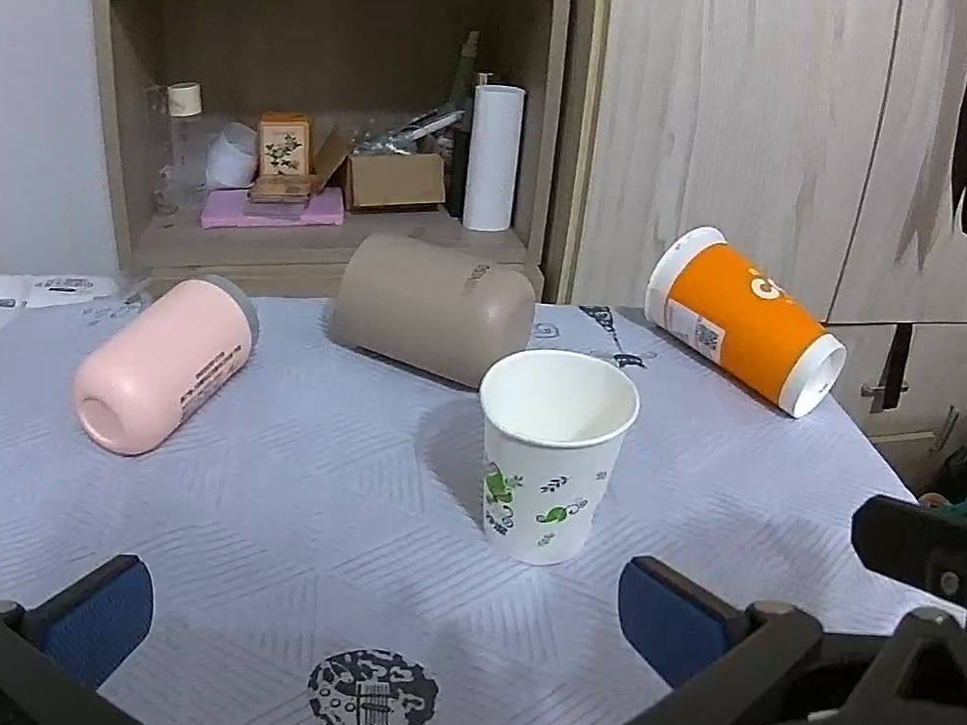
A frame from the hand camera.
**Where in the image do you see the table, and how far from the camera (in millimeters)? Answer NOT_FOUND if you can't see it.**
(272, 493), 360 mm

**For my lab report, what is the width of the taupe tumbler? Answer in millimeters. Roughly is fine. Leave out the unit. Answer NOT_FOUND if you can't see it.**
75

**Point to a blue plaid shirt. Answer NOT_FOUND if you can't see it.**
NOT_FOUND

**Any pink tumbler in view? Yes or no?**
Yes.

